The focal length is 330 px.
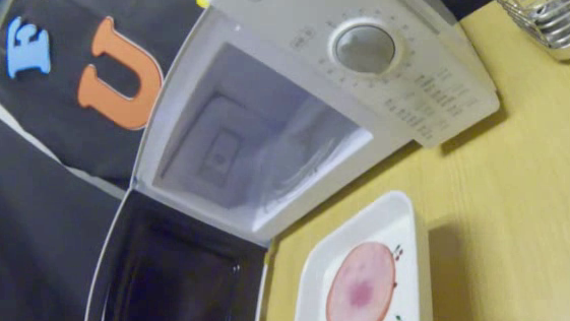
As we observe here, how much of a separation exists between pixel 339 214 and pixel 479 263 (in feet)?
0.698

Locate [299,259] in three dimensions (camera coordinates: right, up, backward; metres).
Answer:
(0.014, -0.145, -0.410)

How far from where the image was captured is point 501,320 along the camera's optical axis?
13.7cm

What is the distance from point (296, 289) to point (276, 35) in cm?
31.8

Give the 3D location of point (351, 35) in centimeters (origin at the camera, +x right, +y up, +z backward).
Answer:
(3.6, 9.3, -19.7)

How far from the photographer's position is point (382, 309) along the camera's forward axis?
16.9 centimetres

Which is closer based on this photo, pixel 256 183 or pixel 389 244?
pixel 389 244

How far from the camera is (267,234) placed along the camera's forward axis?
0.484 m

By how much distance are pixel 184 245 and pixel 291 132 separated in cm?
26.2

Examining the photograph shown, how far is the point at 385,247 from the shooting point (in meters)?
0.203

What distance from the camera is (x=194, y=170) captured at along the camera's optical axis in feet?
1.606

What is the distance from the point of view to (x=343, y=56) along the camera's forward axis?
21.0 centimetres

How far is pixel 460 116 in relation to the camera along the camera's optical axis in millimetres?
231

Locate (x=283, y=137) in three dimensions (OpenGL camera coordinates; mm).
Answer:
(-3, 44, -562)

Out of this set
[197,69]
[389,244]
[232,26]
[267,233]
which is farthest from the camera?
[267,233]

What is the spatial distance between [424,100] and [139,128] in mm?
796

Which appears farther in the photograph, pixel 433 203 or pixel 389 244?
pixel 433 203

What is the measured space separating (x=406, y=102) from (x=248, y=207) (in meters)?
0.334

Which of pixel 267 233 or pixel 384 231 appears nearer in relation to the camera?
pixel 384 231

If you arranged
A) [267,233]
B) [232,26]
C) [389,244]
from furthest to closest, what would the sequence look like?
[267,233] → [232,26] → [389,244]

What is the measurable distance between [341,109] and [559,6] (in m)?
0.240

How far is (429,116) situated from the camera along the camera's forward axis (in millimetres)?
239

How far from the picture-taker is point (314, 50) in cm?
21.6
